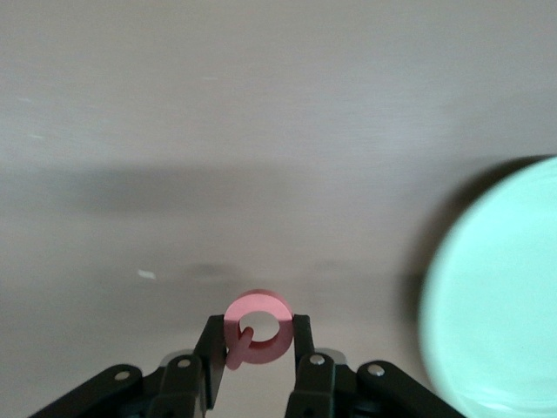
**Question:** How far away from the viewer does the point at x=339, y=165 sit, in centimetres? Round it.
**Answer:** 21cm

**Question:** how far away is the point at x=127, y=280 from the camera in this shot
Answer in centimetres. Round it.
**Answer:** 22cm

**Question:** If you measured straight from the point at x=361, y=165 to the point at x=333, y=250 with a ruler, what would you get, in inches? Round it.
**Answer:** 2in

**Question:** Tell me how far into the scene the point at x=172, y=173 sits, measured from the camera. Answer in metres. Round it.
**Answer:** 0.21m

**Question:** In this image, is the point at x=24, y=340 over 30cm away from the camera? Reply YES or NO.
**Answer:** NO

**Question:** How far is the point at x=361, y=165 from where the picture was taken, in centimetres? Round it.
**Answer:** 21cm

